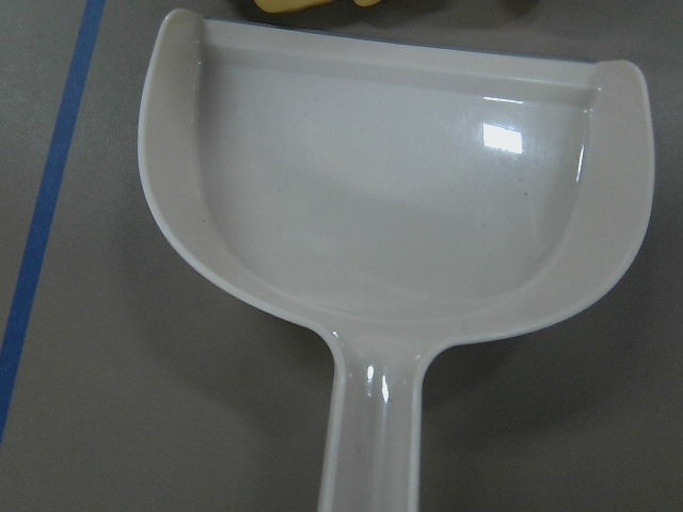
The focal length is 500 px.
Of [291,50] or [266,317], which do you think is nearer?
[266,317]

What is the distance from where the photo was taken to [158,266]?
24.2cm

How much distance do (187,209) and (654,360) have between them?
235 millimetres

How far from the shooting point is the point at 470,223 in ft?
0.821

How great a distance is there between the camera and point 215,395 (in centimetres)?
23.0

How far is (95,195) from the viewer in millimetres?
249

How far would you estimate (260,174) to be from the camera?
25.3cm

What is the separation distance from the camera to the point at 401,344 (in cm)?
19.2

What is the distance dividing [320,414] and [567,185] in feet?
0.555

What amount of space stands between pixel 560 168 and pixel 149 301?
0.218 m

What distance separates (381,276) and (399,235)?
23 mm

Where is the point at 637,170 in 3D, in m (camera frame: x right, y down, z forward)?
(0.138, -0.042, 0.232)

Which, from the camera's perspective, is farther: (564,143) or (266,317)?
(564,143)

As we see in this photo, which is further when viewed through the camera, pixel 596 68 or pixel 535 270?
pixel 596 68

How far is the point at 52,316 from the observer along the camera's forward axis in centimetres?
23.6

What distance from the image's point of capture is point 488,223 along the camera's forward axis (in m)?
0.250

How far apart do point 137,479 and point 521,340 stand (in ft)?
0.619

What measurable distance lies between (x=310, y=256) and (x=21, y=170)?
0.153 metres

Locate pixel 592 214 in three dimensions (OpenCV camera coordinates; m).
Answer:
(0.122, -0.021, 0.241)

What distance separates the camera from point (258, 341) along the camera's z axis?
23.6cm

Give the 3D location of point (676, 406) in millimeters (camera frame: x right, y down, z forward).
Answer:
(159, 70, 234)
